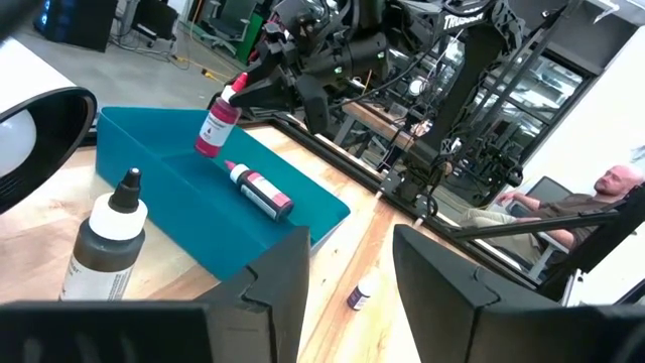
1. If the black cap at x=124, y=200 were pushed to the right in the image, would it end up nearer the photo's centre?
Yes
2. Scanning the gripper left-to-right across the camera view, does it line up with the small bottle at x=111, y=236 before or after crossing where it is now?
Before
